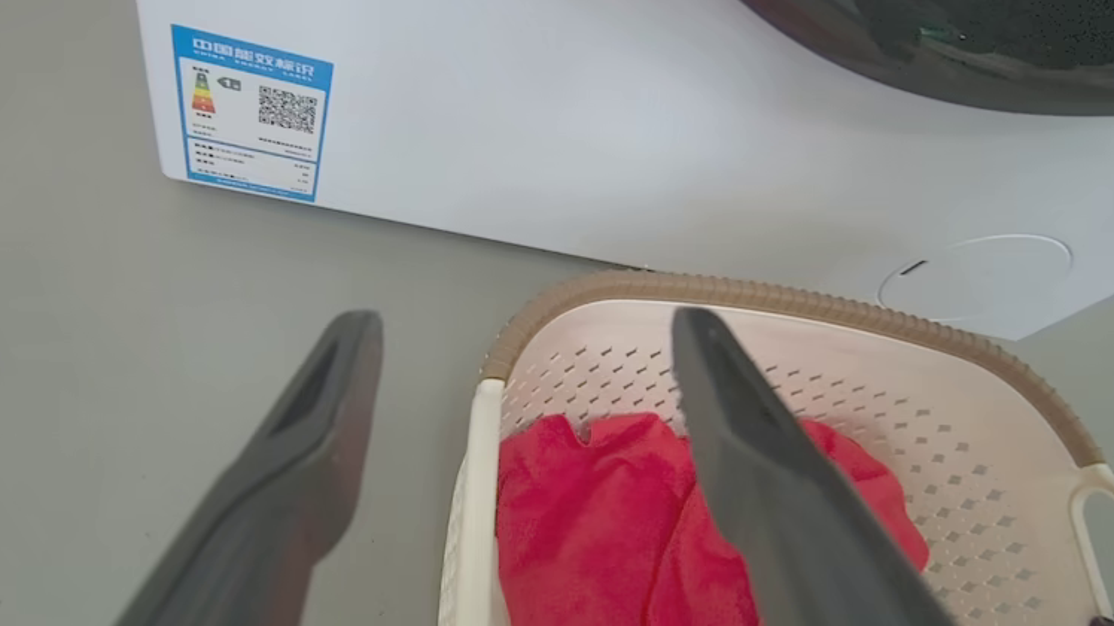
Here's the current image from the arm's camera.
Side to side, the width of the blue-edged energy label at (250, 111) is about 7.4 centimetres.
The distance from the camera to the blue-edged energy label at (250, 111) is 37.8 centimetres.
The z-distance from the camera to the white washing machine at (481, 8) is 32.9 centimetres.
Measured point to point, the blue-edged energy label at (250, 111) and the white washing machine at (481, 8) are 13.7 centimetres apart.
